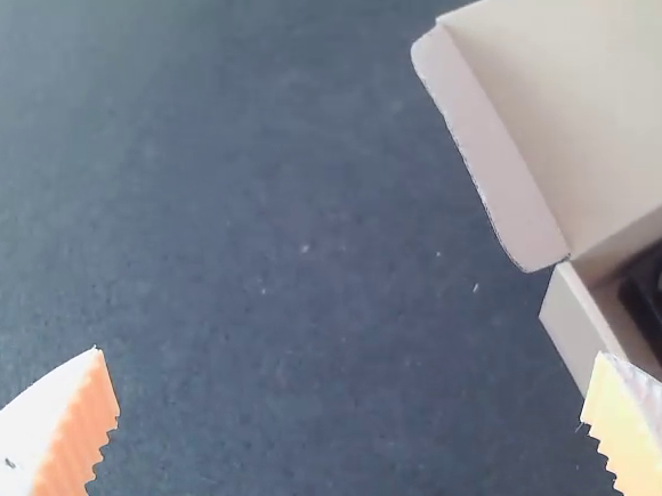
1. Report the point-to-point distance between the spot at (30, 362) and the box wall at (576, 323). In cm, please. Answer in a sentence.
Going straight from the spot at (30, 362) to the box wall at (576, 323) covers 35.2cm.
2. Find the depth of the spot at (372, 151). In cm, please. Answer in a sentence.
The spot at (372, 151) sits 40.1cm from the camera.
3. Which is the closer of the two, the spot at (30, 362) or the box wall at (576, 323)? Answer in a sentence.
In the depth comparison of the spot at (30, 362) and the box wall at (576, 323), the closer one is the box wall at (576, 323).
4. Which one is farther, camera-wise: the spot at (209, 481) or the spot at (86, 298)? Answer in a sentence.
Between the spot at (209, 481) and the spot at (86, 298), the one lying at greater depth is the spot at (86, 298).
5. The spot at (369, 242) — depth in cm? Answer in a sentence.
The spot at (369, 242) is at a depth of 37.5cm.
6. Work out how far the spot at (596, 266) is from the camera's viewpoint. In cm, please. Answer in a sentence.
The distance from the camera to the spot at (596, 266) is 28.3cm.
7. Camera-to-spot at (311, 143) range in cm? Answer in a sentence.
Measured from the camera, the spot at (311, 143) is 41.3cm away.
